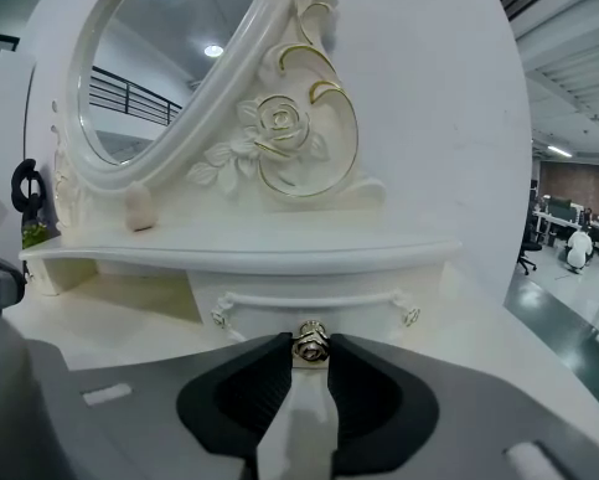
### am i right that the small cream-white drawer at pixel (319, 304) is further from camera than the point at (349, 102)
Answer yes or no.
no

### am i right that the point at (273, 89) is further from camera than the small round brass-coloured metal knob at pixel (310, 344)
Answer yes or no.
yes

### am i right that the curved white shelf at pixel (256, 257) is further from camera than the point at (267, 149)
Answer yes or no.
no

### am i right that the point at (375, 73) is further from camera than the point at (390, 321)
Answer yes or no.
yes

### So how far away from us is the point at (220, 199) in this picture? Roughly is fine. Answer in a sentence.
I'd say 23 cm.

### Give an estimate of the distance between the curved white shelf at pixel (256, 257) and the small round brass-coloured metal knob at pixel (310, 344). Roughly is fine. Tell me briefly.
Straight line: 6 cm.

